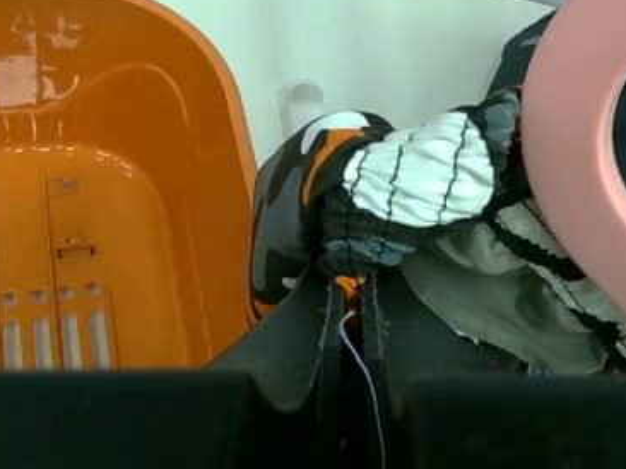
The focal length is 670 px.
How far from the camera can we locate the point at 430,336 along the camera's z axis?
0.302 feet

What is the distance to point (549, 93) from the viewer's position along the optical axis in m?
0.11

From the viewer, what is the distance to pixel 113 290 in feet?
1.46

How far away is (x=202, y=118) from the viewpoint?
0.38m

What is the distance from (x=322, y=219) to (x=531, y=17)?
27.71 inches

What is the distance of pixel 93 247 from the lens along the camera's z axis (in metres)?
0.45

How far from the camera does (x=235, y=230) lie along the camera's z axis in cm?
35.8

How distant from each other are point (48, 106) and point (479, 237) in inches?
14.31

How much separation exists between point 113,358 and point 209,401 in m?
0.42

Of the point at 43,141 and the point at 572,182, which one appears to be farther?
the point at 43,141

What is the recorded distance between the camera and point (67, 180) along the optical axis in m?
0.46

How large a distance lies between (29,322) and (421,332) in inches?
14.95

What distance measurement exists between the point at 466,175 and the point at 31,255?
15.12 inches

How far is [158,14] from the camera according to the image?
0.36 meters

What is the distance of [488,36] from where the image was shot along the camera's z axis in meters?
0.69

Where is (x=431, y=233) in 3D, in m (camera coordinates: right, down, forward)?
(0.020, 0.000, 0.113)

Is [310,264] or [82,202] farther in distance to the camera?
[82,202]

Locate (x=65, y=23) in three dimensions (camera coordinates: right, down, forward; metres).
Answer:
(-0.134, -0.115, 0.364)

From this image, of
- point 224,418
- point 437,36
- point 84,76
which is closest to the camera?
point 224,418

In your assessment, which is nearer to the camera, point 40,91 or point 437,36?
point 40,91

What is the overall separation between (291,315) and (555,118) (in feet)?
0.19

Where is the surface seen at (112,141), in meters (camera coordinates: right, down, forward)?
(-0.136, -0.064, 0.460)

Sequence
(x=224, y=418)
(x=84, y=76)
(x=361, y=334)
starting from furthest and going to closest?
(x=84, y=76) > (x=361, y=334) > (x=224, y=418)
